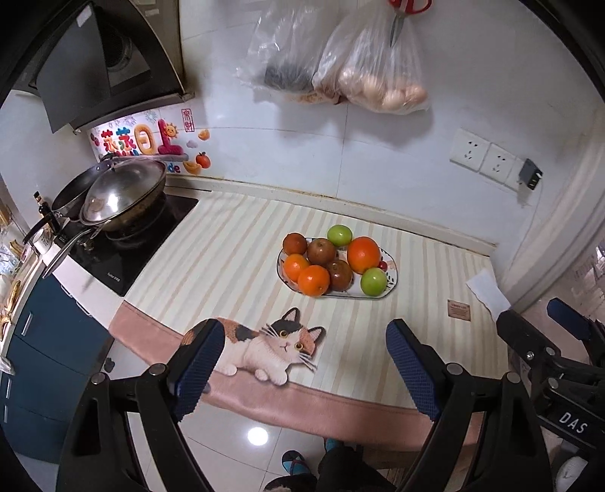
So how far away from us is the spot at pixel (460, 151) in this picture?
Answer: 41.3 cm
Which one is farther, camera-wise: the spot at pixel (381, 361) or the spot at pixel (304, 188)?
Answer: the spot at pixel (304, 188)
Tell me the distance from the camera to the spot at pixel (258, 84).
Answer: 33.7 cm
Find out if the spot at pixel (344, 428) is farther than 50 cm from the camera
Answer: nope
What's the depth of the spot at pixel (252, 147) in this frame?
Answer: 58.9 cm
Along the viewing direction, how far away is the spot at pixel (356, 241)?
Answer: 49.9 cm
